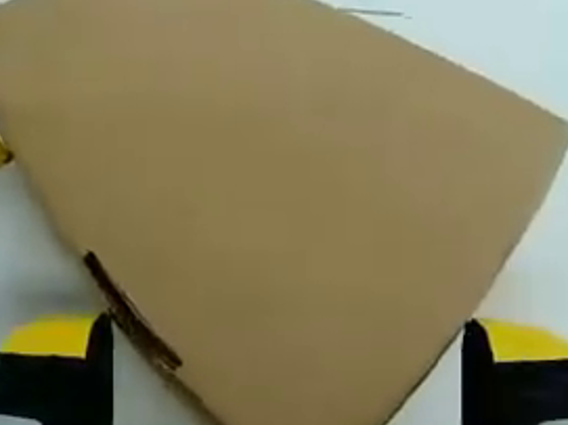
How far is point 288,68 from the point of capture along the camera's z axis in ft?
0.53

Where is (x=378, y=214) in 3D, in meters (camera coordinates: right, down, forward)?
(0.026, 0.001, 0.121)

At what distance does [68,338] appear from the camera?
9.4 centimetres

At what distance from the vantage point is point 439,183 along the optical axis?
12.8cm

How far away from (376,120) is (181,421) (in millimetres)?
145

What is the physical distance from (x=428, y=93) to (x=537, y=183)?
0.05 m

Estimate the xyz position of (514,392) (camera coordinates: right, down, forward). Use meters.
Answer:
(0.046, 0.039, 0.076)

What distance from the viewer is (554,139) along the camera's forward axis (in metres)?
0.14

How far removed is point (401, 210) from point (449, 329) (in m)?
0.04

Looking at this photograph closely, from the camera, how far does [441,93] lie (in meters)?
0.15

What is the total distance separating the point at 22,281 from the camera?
0.677 feet

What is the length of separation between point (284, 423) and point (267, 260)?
1.65 inches

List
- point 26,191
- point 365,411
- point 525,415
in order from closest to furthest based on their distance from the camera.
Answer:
point 525,415 < point 365,411 < point 26,191

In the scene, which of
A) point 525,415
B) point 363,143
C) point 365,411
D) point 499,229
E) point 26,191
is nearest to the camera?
point 525,415

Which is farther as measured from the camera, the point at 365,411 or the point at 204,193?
the point at 204,193

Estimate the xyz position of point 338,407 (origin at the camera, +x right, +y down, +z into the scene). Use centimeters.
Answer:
(1.2, 4.3, 9.0)

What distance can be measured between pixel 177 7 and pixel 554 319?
25.1cm

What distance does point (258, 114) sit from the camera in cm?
14.5

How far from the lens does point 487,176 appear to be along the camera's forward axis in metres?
0.13

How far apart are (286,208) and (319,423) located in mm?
59

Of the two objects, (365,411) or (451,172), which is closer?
(365,411)

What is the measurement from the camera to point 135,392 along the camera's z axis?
178mm

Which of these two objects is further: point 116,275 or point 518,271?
point 518,271
